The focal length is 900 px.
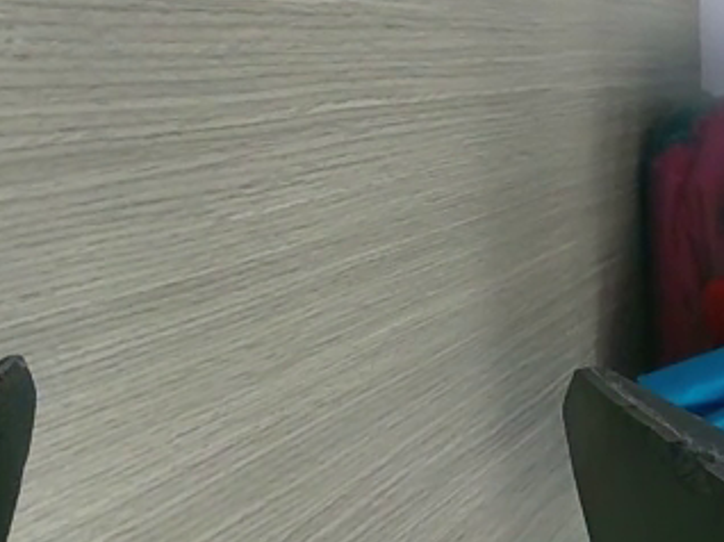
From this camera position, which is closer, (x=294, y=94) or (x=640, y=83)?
(x=294, y=94)

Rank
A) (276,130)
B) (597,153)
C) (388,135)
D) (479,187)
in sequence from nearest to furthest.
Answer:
1. (276,130)
2. (388,135)
3. (479,187)
4. (597,153)

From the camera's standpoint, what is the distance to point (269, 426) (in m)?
0.28

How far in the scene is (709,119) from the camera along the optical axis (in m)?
0.56

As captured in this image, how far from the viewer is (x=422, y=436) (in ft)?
1.17

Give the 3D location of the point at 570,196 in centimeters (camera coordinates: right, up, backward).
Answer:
(11.1, 4.0, -48.5)

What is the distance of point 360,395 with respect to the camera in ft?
1.05

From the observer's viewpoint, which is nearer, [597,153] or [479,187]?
[479,187]

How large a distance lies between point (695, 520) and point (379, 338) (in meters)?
0.23

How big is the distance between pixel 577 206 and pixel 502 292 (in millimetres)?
106

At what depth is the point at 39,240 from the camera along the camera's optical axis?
206mm

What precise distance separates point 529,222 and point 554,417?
10.7cm

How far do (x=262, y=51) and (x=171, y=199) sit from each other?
0.06 metres

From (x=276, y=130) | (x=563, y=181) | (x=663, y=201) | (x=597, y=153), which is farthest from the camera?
(x=663, y=201)

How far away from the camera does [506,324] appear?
0.42 meters

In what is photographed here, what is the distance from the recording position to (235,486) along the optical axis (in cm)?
26.5

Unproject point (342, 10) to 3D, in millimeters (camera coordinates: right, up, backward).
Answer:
(-7, 89, -306)

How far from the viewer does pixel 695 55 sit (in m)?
0.71

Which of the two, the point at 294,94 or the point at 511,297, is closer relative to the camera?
the point at 294,94

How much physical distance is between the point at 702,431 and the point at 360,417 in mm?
217

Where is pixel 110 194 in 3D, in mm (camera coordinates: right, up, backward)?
(-64, 19, -224)

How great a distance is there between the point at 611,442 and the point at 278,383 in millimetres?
165

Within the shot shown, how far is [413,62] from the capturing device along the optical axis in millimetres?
347
